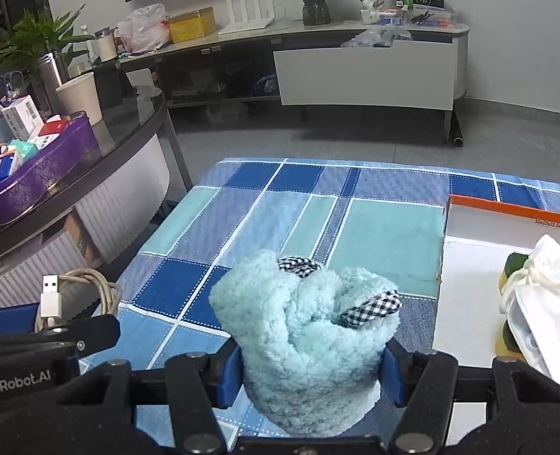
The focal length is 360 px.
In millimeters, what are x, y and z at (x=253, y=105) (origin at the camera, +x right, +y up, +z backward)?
(-131, 582, -1675)

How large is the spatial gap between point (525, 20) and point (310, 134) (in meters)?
1.09

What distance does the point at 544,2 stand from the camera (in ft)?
3.26

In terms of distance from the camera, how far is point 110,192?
61.8 centimetres

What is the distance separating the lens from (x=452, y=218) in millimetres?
328

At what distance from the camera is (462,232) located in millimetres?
331

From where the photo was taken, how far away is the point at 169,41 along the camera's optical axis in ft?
4.94

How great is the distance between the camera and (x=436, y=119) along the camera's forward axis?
56.16 inches

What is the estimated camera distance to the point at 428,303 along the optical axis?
28.8 cm

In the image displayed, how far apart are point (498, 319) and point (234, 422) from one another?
0.23m

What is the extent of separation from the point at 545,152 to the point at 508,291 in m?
1.36

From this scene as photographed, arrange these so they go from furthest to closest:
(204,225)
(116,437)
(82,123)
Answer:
1. (82,123)
2. (204,225)
3. (116,437)

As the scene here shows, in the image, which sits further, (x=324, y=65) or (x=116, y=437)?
(x=324, y=65)

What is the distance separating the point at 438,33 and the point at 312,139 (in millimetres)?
648

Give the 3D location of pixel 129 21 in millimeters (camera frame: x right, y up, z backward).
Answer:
(-681, 919, -1332)

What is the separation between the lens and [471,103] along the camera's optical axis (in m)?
1.45

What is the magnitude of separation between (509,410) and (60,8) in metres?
2.66

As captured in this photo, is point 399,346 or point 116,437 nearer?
point 116,437

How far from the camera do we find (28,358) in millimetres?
103

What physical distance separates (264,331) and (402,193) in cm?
35.8

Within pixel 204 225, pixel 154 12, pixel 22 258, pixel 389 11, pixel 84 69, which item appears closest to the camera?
pixel 204 225

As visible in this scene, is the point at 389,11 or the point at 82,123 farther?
the point at 389,11

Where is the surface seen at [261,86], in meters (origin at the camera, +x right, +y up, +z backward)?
(-0.080, 0.576, -1.410)
